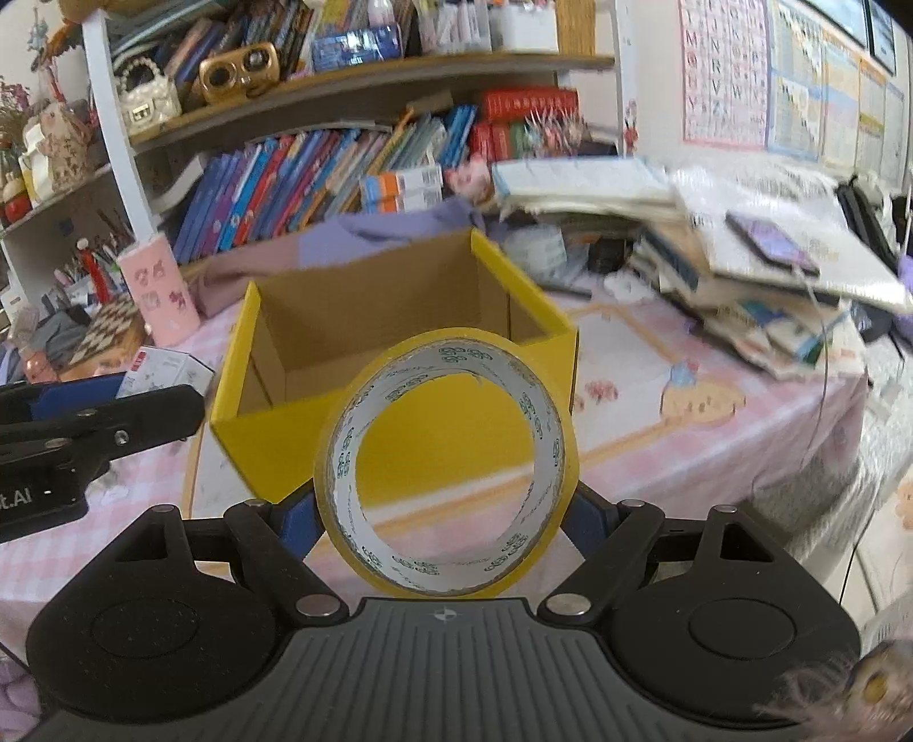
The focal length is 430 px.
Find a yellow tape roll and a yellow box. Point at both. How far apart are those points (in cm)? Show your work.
Yellow tape roll: pixel (429, 357), depth ~ 12.6 cm
Yellow box: pixel (308, 328), depth ~ 43.5 cm
Difference in the image plane ~ 14.6 cm
Depth difference = 43.5 - 12.6 = 30.9 cm
Total distance = sqrt(difference in the image plane**2 + depth difference**2) = sqrt(14.6**2 + 30.9**2) = 34.2 cm
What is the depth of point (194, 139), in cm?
70.8
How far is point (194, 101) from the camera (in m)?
0.532
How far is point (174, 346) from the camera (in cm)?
55.6
